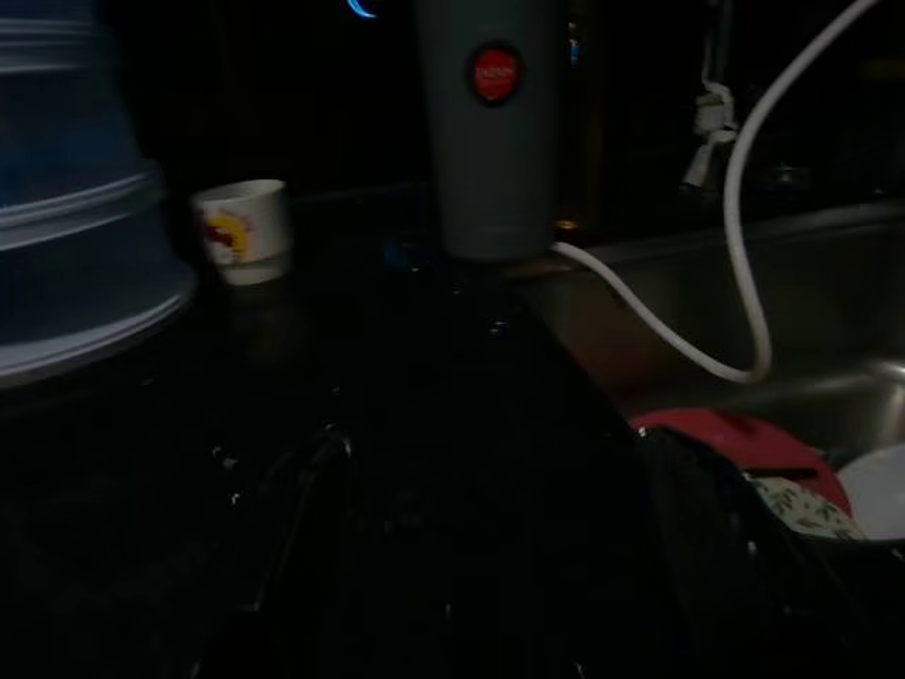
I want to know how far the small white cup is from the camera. 50.2 centimeters.
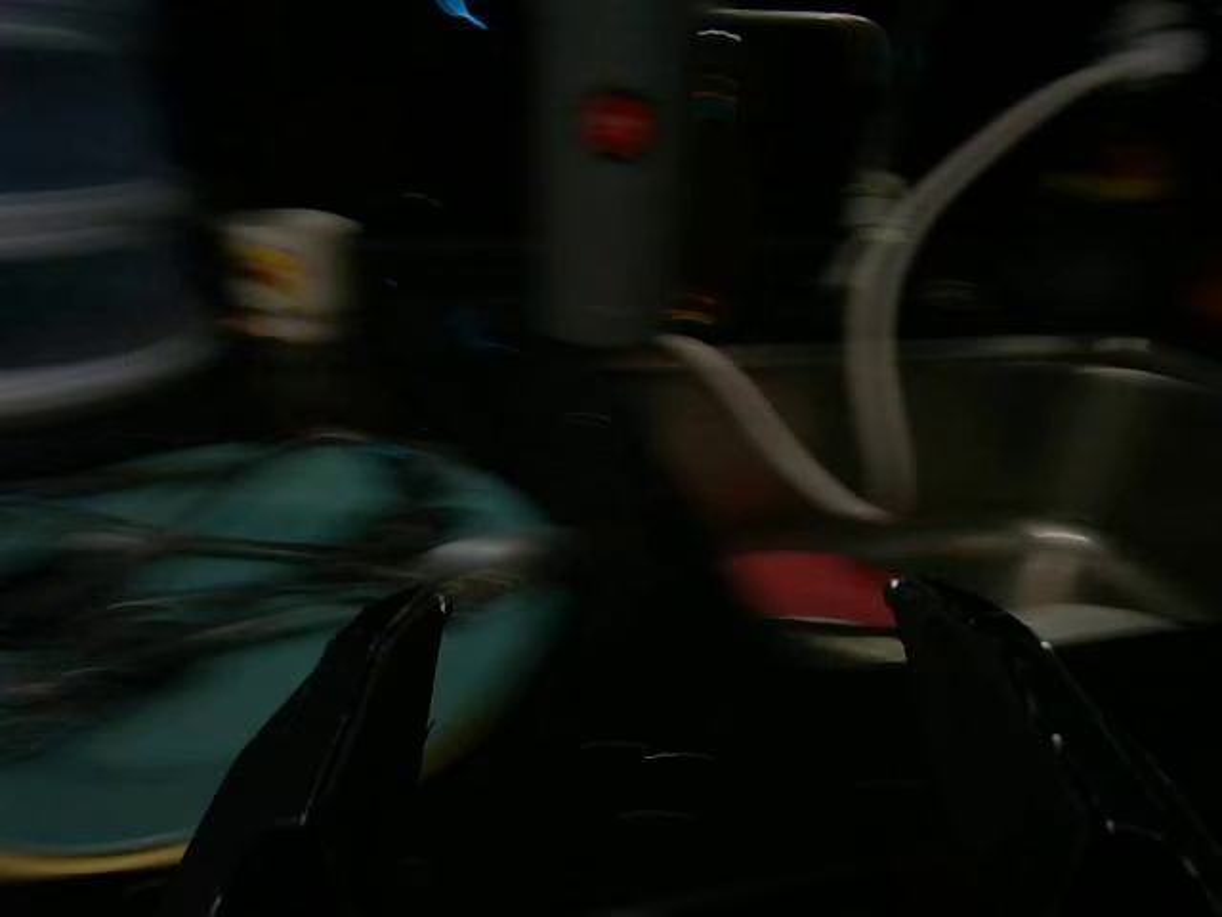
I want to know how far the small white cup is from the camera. 54.8 centimeters.
